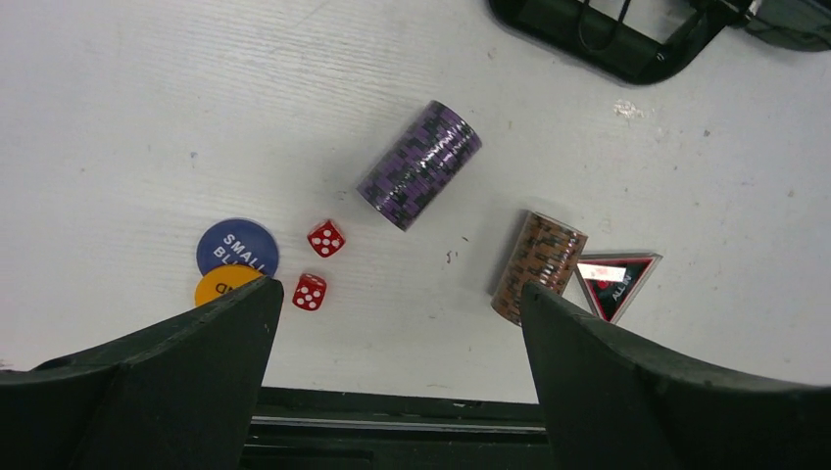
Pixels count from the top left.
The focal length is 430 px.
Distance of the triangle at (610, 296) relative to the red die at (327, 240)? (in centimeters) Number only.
20
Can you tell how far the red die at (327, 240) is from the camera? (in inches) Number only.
10
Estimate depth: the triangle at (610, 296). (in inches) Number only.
12
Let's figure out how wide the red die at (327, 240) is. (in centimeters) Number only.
2
